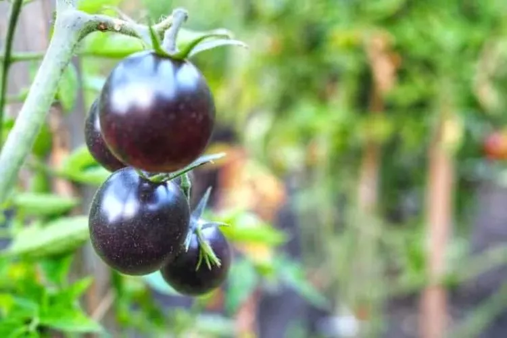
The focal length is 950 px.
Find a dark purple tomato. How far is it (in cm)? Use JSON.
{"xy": [156, 113], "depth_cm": 29.8}
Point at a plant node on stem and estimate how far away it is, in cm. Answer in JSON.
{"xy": [174, 30], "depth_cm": 31.2}
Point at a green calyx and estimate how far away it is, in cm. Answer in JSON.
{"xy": [190, 44], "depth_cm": 30.7}
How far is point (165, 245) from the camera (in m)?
0.347
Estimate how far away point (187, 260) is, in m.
0.394
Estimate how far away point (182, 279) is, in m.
0.399
